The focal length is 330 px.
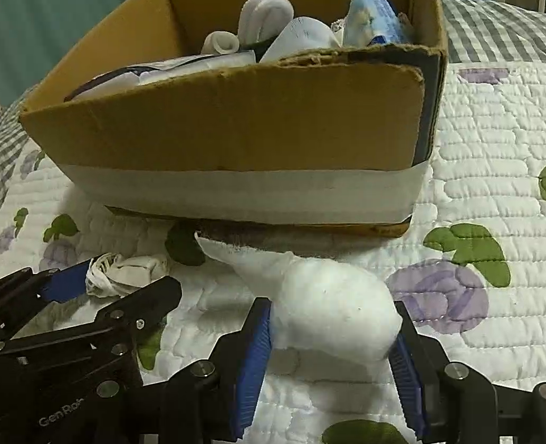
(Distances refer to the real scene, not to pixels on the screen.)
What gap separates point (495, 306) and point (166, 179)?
0.162 meters

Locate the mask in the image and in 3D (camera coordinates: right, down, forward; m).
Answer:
(124, 274), at (-0.084, 0.028, 0.168)

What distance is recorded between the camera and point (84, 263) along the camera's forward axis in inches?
7.00

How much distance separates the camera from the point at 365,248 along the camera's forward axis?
16.1 cm

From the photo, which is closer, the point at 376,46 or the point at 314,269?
the point at 376,46

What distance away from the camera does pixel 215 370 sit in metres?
0.078

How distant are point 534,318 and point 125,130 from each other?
0.195 meters

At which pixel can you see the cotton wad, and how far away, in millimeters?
(331, 313), 100 millimeters

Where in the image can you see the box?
(246,122)

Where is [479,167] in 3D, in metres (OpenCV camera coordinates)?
(0.122, -0.034, 0.164)

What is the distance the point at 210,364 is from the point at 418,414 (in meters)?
0.054

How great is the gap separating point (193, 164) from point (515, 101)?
228mm

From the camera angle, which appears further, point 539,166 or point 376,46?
point 539,166

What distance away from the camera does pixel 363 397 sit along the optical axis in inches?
4.59

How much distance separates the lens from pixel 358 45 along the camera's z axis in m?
0.136

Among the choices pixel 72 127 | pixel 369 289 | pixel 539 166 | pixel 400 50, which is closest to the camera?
pixel 400 50

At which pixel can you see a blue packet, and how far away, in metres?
(374, 17), 0.129 metres

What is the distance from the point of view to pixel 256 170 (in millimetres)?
127

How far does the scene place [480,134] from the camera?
17.7 cm

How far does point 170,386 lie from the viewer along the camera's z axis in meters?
0.071

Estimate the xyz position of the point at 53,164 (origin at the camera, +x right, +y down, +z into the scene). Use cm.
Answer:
(-25.5, -6.3, 30.7)
